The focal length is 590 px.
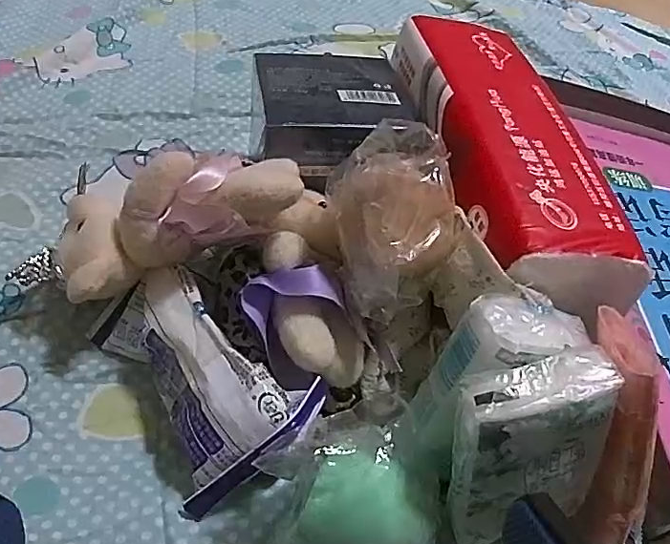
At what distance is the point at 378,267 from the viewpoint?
0.678 ft

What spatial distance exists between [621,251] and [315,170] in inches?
5.51

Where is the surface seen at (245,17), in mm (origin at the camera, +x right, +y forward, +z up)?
(-66, 433, 204)

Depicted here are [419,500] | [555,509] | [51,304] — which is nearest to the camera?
[555,509]

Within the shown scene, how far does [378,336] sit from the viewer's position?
21.8 centimetres

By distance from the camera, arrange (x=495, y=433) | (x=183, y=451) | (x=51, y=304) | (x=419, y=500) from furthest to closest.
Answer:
(x=51, y=304)
(x=183, y=451)
(x=419, y=500)
(x=495, y=433)

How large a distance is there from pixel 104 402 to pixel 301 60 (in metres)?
0.197

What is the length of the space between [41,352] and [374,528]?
0.150 m

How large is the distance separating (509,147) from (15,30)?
1.184ft

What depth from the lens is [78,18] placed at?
0.389 metres

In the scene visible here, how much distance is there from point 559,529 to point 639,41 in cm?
72.1

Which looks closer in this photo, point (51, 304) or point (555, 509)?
point (555, 509)

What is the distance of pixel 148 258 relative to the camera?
214 mm

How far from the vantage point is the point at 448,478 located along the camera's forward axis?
0.201 m

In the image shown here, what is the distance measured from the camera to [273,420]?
0.183 meters

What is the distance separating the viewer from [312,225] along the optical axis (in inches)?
9.57

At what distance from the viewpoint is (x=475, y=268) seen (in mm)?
207

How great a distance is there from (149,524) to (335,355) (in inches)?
3.61

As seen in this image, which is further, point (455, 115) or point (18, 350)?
point (455, 115)

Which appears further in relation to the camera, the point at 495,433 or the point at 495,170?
the point at 495,170

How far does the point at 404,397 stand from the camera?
0.236 m

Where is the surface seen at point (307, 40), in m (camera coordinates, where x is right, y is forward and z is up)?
(-0.018, 0.425, 0.178)

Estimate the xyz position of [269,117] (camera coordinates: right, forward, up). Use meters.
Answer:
(-0.028, 0.255, 0.069)
